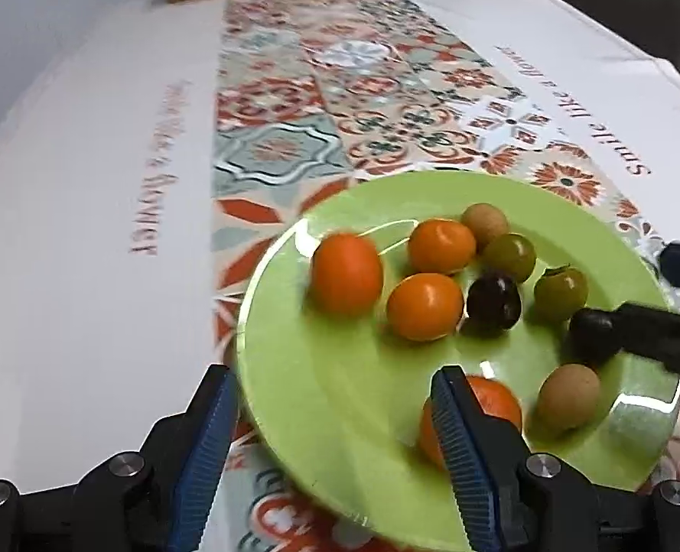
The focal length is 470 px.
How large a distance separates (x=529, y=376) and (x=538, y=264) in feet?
0.240

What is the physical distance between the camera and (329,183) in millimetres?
314

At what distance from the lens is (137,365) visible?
0.223 m

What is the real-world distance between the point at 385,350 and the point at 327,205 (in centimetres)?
9.3

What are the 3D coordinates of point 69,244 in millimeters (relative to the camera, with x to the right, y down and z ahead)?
(-188, -20, 288)

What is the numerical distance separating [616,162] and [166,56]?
20.57 inches

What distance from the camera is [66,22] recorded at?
140.5 cm

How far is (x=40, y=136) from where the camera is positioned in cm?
41.1

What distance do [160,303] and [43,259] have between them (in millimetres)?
113

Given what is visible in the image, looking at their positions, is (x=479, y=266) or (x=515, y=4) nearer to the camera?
(x=479, y=266)

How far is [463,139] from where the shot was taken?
13.60 inches

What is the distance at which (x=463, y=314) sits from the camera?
0.229 metres

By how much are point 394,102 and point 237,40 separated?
278mm

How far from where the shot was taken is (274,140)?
358 mm

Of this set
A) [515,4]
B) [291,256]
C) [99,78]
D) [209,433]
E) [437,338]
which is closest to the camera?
[209,433]

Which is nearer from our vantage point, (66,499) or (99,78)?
(66,499)

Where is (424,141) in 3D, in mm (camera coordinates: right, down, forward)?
(65, -102, 344)

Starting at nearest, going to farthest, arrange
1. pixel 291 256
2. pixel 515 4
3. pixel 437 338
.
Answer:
pixel 437 338
pixel 291 256
pixel 515 4

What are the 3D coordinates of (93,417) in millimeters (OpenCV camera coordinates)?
(-120, 71, 201)

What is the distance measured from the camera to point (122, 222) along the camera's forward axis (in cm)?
30.1

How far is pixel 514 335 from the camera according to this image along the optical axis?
0.219 metres

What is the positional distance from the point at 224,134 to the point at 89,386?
0.777 ft

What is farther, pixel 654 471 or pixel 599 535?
pixel 654 471
